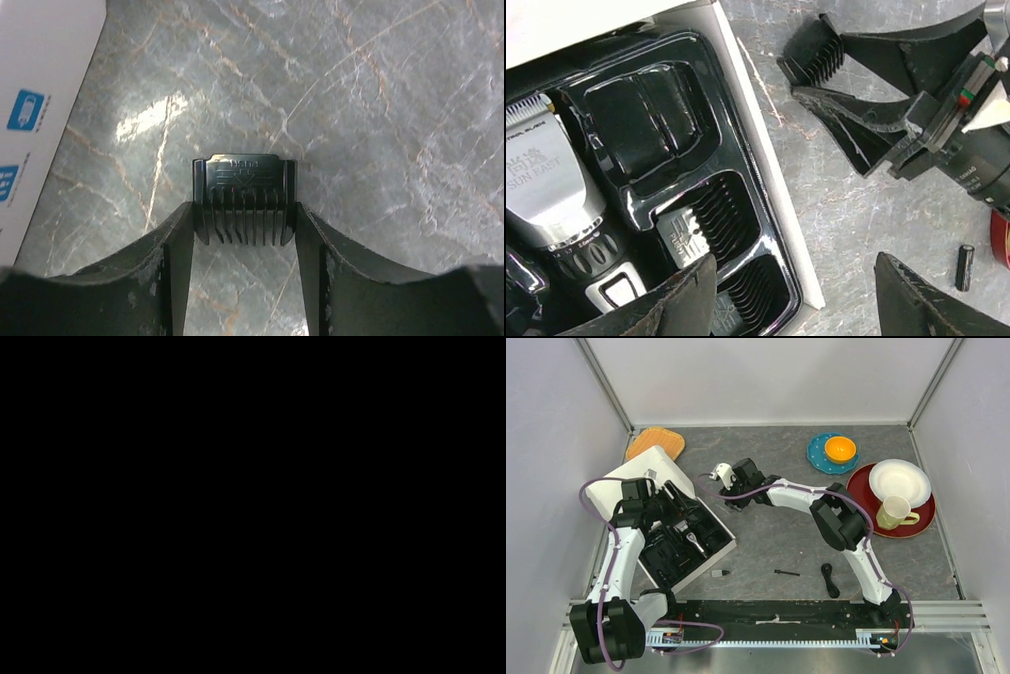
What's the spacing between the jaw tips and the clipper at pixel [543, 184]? Approximately 11.0 cm.
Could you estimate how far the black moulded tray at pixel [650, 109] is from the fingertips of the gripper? 10.6 cm from the fingertips.
